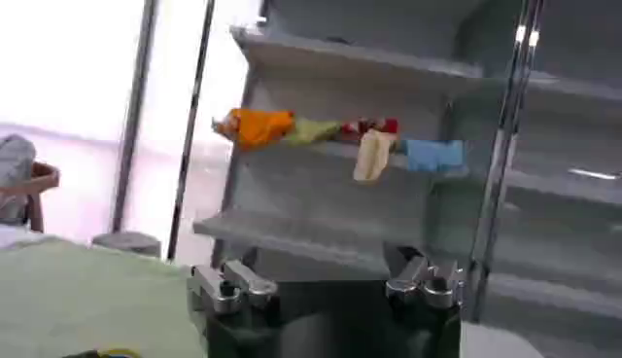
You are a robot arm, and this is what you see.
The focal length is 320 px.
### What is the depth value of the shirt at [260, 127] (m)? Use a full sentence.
The distance from the camera to the shirt at [260, 127] comes out to 1.097 meters.

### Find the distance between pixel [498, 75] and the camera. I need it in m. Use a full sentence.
The distance from the camera to pixel [498, 75] is 1.085 meters.

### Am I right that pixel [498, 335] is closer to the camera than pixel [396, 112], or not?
Yep

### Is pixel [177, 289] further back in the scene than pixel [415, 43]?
Nope

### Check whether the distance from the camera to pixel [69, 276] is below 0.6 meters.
Yep

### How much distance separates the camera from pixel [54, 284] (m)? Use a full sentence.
The estimated depth of pixel [54, 284] from the camera is 0.407 meters.

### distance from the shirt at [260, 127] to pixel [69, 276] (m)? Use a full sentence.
The Euclidean distance from the shirt at [260, 127] to pixel [69, 276] measures 0.751 meters.

